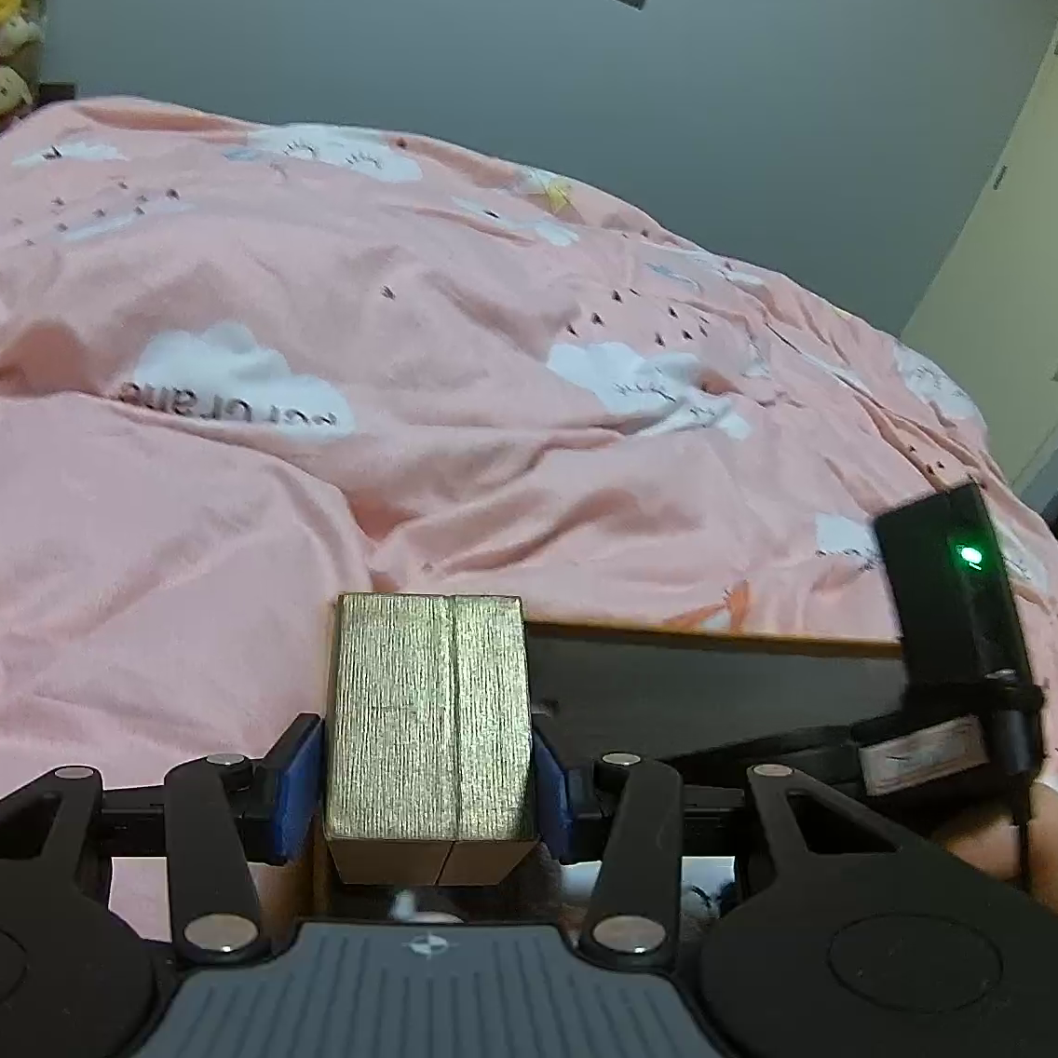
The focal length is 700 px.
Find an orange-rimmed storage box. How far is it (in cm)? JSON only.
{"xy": [704, 638], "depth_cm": 24.2}
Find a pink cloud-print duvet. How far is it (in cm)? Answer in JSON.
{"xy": [238, 410], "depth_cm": 40.5}
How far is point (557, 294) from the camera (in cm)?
61.2
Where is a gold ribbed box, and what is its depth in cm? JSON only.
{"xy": [429, 726], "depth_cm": 12.9}
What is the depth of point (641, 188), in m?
1.81
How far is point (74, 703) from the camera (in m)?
0.22
